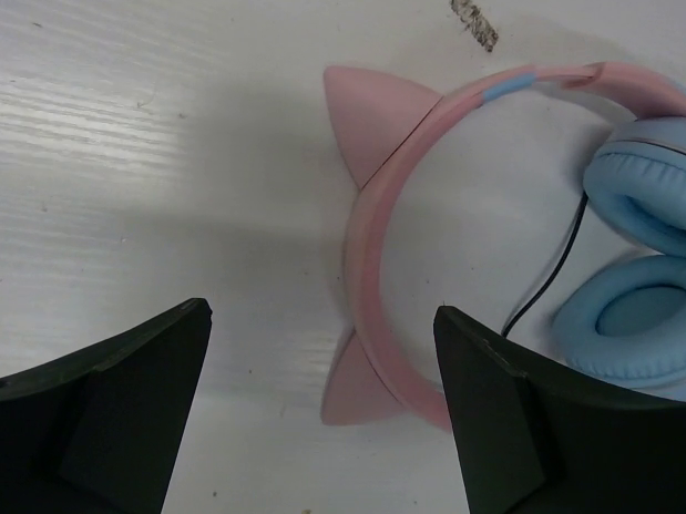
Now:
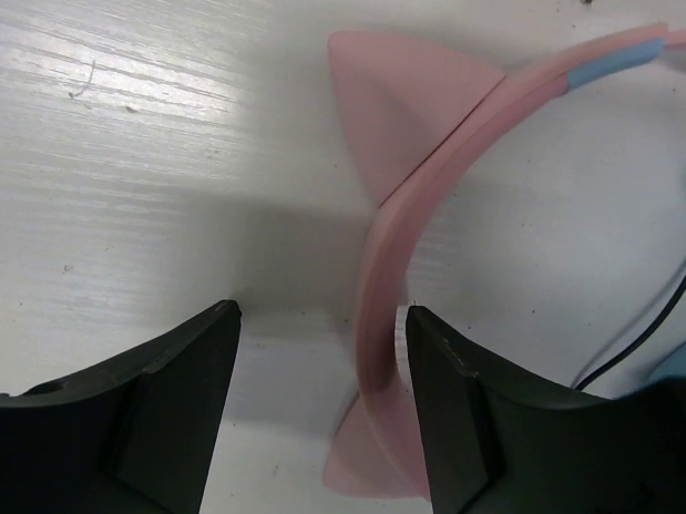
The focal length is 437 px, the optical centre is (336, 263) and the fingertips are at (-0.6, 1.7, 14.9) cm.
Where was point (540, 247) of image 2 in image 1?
[472, 219]
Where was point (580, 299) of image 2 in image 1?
[502, 258]
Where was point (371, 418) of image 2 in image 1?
[370, 352]
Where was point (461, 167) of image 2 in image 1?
[416, 157]
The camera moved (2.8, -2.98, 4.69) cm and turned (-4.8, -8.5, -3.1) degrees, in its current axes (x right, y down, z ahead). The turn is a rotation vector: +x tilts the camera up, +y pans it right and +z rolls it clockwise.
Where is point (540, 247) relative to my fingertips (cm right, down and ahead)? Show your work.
Match in image 1: (472, 219)
Lens distortion: small
Without the rotation = (472, 219) rotated by (4.8, 8.5, 3.1) degrees = (553, 188)
Parallax in y = 188 - 247 = -59 px
Pixels from centre = 188 - 263 = -75 px
Depth = (focal length * move down - pixels from centre * move ahead) / parallax = (437 * (-2.98) - (-75) * 4.69) / (-59) = (-1302.26 - (-351.75)) / (-59) = -950.51 / (-59) = 16.1 cm
Right of the camera = (x - centre x) * depth / focal length = (540 - 336) * 16.1 / 437 = 7.5 cm
Down from the camera = (y - centre y) * depth / focal length = (247 - 263) * 16.1 / 437 = -0.6 cm
From the fingertips = (right, down, depth) - fingertips = (7.5, -0.6, 16.1) - (-0.6, 1.7, 14.9) = (8.1, -2.3, 1.2) cm
Would closing now pinch that exact spot? no
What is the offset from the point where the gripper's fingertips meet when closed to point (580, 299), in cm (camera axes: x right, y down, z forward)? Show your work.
Match in image 1: (502, 258)
Lens distortion: small
Without the rotation = (502, 258) rotated by (4.8, 8.5, 3.1) degrees = (583, 231)
Parallax in y = 231 - 299 = -68 px
Pixels from centre = 231 - 263 = -32 px
Depth = (focal length * move down - pixels from centre * move ahead) / parallax = (437 * (-2.98) - (-32) * 4.69) / (-68) = (-1302.26 - (-150.08)) / (-68) = -1152.18 / (-68) = 16.9 cm
Right of the camera = (x - centre x) * depth / focal length = (580 - 336) * 16.9 / 437 = 9.4 cm
Down from the camera = (y - centre y) * depth / focal length = (299 - 263) * 16.9 / 437 = 1.4 cm
From the fingertips = (right, down, depth) - fingertips = (9.4, 1.4, 16.9) - (-0.6, 1.7, 14.9) = (10.0, -0.3, 2.0) cm
Would closing now pinch that exact spot? no
